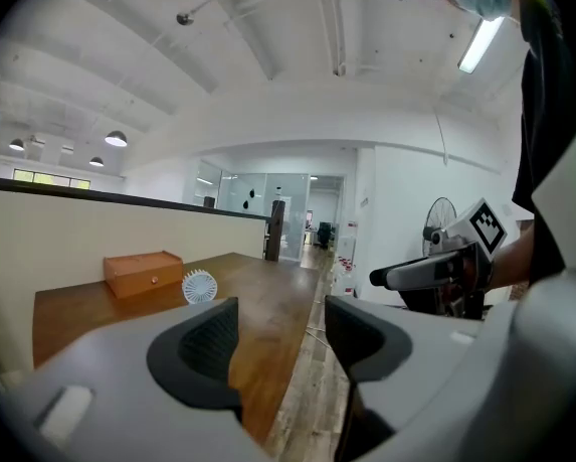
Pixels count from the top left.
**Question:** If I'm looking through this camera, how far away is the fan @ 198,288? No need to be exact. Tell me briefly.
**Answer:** The estimated depth of the fan @ 198,288 from the camera is 1ft.

